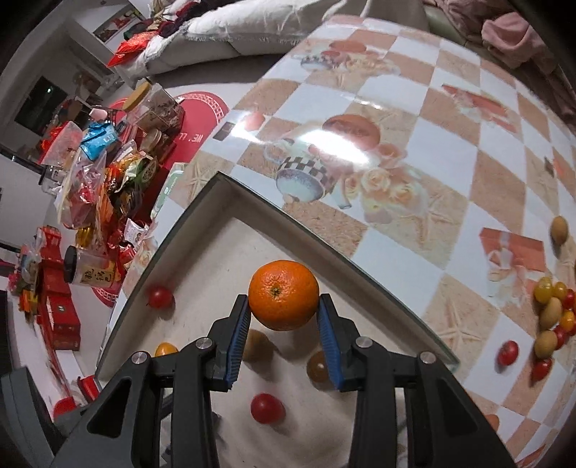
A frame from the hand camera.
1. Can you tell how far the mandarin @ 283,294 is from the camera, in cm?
Looks like 10.5 cm.
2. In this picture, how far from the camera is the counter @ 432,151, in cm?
Close to 14.3 cm.
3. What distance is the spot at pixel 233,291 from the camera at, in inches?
Roughly 6.5 in from the viewpoint.
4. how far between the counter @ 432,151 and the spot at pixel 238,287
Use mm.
Straight line: 196 mm.
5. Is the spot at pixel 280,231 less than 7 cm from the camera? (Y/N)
N
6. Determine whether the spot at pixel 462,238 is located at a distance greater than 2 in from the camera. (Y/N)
Y
